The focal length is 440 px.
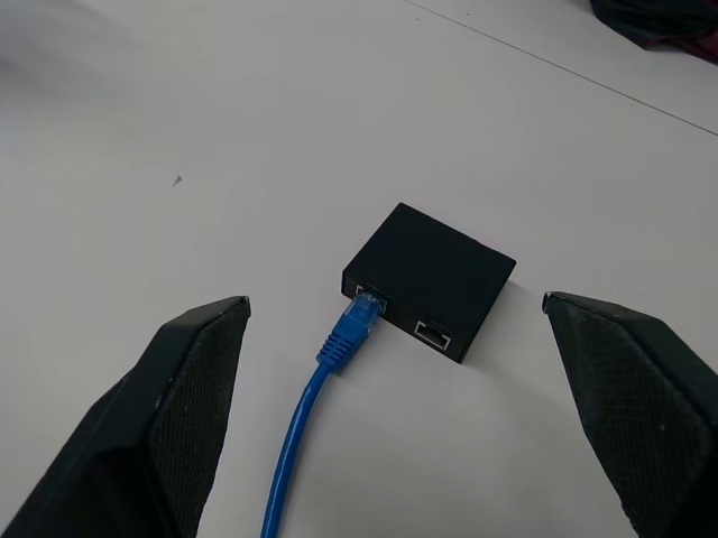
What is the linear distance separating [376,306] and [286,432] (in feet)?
0.176

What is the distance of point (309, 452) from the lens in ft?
0.483

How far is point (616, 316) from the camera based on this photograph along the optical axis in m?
0.076

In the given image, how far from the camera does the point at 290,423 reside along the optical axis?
0.152m

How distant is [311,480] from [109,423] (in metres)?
0.097

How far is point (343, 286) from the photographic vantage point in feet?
0.572

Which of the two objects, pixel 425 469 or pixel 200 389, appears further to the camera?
pixel 425 469

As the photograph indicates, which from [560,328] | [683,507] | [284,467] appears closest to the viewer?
[683,507]

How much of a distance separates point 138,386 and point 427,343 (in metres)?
0.122

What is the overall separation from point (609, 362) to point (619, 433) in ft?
0.039

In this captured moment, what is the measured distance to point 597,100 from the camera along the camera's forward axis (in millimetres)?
280

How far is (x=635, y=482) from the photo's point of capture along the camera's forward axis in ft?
0.230

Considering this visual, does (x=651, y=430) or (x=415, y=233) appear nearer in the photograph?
(x=651, y=430)

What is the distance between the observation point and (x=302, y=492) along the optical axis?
0.455ft

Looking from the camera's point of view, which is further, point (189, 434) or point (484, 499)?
point (484, 499)

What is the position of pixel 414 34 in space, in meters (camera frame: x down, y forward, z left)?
(-0.165, 0.309, -0.043)

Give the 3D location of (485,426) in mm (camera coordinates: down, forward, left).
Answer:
(56, 156, -47)

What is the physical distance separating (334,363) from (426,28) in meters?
0.266

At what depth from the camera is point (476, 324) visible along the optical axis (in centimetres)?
15.4

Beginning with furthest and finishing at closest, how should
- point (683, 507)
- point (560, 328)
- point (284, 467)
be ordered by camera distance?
point (284, 467)
point (560, 328)
point (683, 507)

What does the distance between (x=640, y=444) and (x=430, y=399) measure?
96mm

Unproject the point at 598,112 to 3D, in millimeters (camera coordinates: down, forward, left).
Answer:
(-97, 272, -152)

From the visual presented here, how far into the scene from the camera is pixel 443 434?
0.505ft
